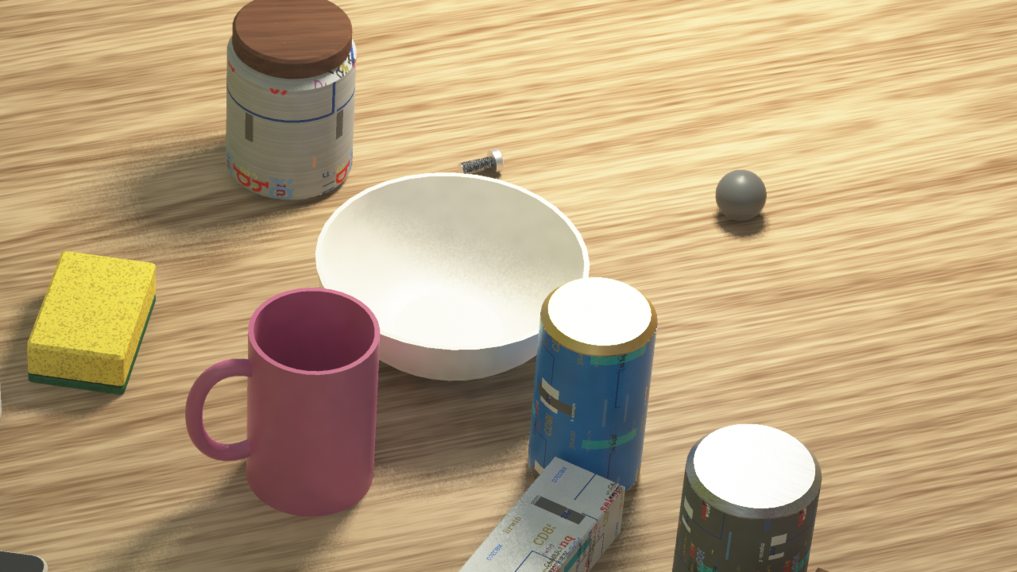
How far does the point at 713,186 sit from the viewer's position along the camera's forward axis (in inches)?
88.57

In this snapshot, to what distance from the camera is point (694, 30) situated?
2.38 m

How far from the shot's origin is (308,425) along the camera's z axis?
1.95 m

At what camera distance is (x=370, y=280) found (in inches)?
84.08

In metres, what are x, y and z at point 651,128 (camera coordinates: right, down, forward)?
(0.094, -0.103, 2.292)

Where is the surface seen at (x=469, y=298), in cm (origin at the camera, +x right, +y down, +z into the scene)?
(-2.4, 0.8, 214.5)

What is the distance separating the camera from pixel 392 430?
2.06 meters

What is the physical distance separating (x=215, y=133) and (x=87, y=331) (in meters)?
0.24

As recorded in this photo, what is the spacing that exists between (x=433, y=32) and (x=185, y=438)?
0.43 m

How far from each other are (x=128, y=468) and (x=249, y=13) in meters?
0.32

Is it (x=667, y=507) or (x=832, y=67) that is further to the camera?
(x=832, y=67)

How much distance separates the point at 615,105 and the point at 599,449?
38.5 centimetres

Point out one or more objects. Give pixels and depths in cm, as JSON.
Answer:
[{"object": "mug", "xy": [303, 402], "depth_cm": 194.1}, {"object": "ball", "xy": [740, 195], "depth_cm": 220.2}]

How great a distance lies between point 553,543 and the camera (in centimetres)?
194.0

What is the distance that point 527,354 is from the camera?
2.05m

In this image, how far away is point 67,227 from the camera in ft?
7.15

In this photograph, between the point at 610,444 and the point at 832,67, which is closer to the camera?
the point at 610,444

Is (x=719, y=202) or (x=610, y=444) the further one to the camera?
(x=719, y=202)
